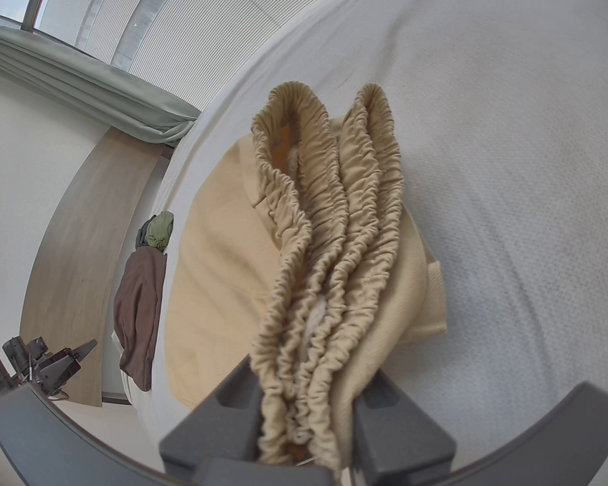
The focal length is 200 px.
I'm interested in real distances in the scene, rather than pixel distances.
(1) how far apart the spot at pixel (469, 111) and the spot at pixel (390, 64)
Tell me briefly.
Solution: 9.0 cm or so.
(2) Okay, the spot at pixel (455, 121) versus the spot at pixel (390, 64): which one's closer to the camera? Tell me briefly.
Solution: Closer: the spot at pixel (455, 121)
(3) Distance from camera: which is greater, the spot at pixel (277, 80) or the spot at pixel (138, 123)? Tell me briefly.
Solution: The spot at pixel (138, 123), it's more distant.
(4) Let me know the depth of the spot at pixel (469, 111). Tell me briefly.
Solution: It's about 7.4 cm away.
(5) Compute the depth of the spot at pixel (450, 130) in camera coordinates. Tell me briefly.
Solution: Roughly 8.1 cm from the viewpoint.
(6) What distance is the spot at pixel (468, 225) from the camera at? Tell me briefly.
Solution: Looks like 6.9 cm.
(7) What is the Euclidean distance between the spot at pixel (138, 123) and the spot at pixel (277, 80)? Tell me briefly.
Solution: My estimate is 117.5 cm.
